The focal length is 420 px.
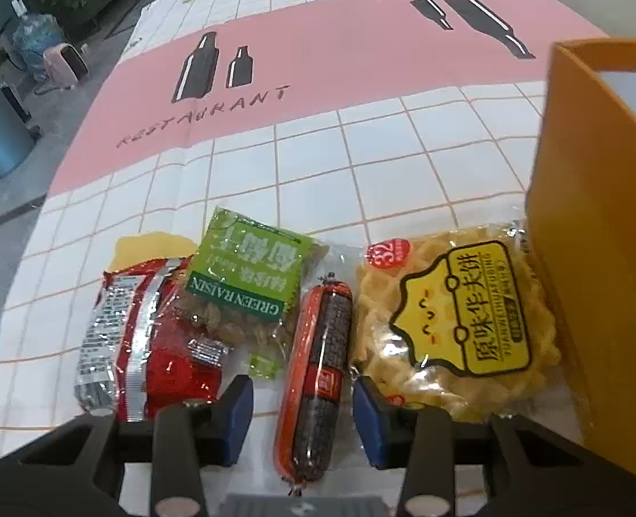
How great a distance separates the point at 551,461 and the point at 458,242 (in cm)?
11.7

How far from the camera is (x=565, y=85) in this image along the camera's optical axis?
0.365 ft

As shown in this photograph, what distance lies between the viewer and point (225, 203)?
0.865 feet

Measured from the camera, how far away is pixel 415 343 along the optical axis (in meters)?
0.154

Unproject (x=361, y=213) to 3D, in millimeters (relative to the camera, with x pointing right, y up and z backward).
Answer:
(24, 25, -235)

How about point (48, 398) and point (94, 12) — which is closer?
point (48, 398)

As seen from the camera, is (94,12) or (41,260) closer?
(41,260)

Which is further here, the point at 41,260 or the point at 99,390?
the point at 41,260

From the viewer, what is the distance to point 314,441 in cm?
14.8

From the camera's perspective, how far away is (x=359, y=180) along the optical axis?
0.250 m

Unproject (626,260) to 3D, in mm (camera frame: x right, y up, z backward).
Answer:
(88, 1, -99)

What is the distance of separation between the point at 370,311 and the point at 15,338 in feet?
0.808

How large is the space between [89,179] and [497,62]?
361 mm

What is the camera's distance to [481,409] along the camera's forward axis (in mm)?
138

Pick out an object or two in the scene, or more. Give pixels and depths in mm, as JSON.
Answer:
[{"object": "checked tablecloth", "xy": [424, 141], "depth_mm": 261}, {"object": "orange box", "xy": [611, 254], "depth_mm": 107}, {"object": "red packet", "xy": [152, 339], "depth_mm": 182}, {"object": "yellow waffle pack", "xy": [457, 322], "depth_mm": 152}, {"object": "green raisin pack", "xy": [248, 276], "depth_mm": 188}, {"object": "red sausage stick", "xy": [319, 373], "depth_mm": 162}]

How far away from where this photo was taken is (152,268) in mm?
230

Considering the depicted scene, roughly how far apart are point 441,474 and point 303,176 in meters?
0.220

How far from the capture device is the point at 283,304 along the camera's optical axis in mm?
184
